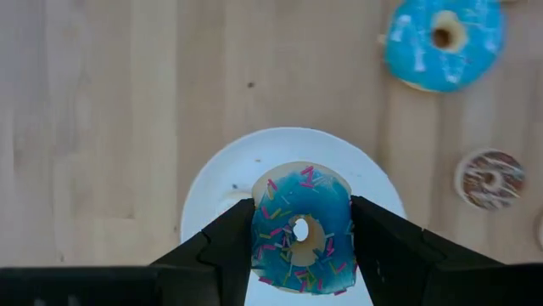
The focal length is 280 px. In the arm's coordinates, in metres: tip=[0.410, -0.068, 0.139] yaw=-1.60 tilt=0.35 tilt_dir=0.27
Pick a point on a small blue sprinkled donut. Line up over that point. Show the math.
Small blue sprinkled donut: pixel (299, 231)
Going straight down, the gripper lands at: (299, 204)
Error right in the picture ≈ 0.000 m
Error up in the picture ≈ -0.005 m
Picture right, in the arm's axes = (cos(yaw), sin(yaw)) = (cos(-1.60), sin(-1.60)) = (-0.029, -1.000)
Picture up, in the arm's axes = (-sin(yaw), cos(yaw)) = (1.000, -0.029)
Move = error right * picture right + error up * picture up = 0.000 * (-0.029, -1.000) + (-0.005) * (1.000, -0.029) = (-0.005, 0.000) m
Target = tip + move = (0.410, -0.068) + (-0.005, 0.000) = (0.405, -0.068) m
Distance to move = sqrt((-0.005)^2 + 0.000^2) = 0.005 m
Lined up before the move (within 0.02 m)? 0.005 < 0.02, so yes
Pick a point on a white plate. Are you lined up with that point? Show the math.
White plate: pixel (254, 161)
Going straight down, the gripper lands at: (299, 204)
Error right in the picture ≈ -0.044 m
Error up in the picture ≈ 0.012 m
Picture right, in the arm's axes = (cos(yaw), sin(yaw)) = (cos(-1.60), sin(-1.60)) = (-0.029, -1.000)
Picture up, in the arm's axes = (-sin(yaw), cos(yaw)) = (1.000, -0.029)
Move = error right * picture right + error up * picture up = -0.044 * (-0.029, -1.000) + 0.012 * (1.000, -0.029) = (0.013, 0.044) m
Target = tip + move = (0.410, -0.068) + (0.013, 0.044) = (0.423, -0.024) m
Distance to move = sqrt(0.013^2 + 0.044^2) = 0.046 m
Lined up (within 0.02 m)? 0.046 >= 0.02, so no
